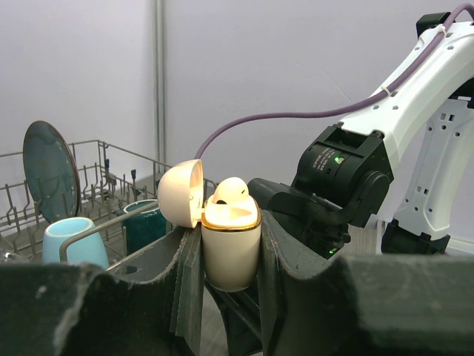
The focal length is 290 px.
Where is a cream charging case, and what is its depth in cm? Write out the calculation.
Location: (231, 222)
Endpoints: (179, 164), (255, 273)
Size in pixels = sqrt((255 - 179)^2 + (273 - 164)^2) = 133 px
Physical size: about 4.9 cm
Depth = focal length * physical size / size in pixels = 290 * 4.9 / 133 = 10.7 cm
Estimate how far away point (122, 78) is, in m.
0.82
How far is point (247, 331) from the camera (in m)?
0.33
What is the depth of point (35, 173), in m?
0.58
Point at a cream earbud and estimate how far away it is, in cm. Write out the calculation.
Location: (232, 189)
Endpoints: (215, 190), (247, 190)
Size in pixels = 247 - 215 = 32 px
Physical size: about 1.4 cm
Depth = focal length * physical size / size in pixels = 290 * 1.4 / 32 = 12.7 cm
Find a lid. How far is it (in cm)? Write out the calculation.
Location: (181, 185)
Endpoints: (180, 163), (180, 225)
Size in pixels = 225 - 163 = 62 px
Physical size: about 2.2 cm
Depth = focal length * physical size / size in pixels = 290 * 2.2 / 62 = 10.3 cm
